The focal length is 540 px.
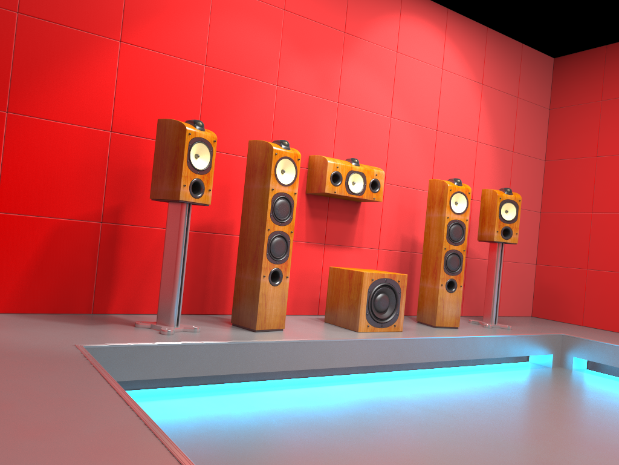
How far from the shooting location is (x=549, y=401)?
9.80 feet

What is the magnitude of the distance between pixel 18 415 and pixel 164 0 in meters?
2.49

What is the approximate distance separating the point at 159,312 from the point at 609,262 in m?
3.81

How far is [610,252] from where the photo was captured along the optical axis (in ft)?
15.0

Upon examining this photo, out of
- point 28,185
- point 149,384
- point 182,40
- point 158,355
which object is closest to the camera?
point 158,355

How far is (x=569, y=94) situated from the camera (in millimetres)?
5021

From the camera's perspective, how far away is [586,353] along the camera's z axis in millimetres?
3868

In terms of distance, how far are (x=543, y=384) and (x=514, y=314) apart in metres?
1.67

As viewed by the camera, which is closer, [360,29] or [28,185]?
[28,185]

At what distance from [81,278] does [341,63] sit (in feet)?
7.33

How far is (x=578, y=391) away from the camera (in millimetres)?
3290

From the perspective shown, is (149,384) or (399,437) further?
(149,384)

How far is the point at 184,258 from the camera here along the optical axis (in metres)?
2.67

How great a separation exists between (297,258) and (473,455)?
1.86 metres

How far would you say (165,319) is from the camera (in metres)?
2.67

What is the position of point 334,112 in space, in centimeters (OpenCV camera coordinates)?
(18, -84, 376)

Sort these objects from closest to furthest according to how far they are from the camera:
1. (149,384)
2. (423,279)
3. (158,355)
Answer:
(158,355), (149,384), (423,279)

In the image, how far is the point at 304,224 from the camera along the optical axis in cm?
366

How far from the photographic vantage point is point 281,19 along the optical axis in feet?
11.5

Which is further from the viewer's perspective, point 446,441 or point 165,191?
point 165,191

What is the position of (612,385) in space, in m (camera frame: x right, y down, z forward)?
(2.00, 1.01, 3.54)

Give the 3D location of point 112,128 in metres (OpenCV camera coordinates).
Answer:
(-1.08, -0.57, 2.94)

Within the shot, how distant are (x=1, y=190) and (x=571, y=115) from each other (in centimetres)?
467
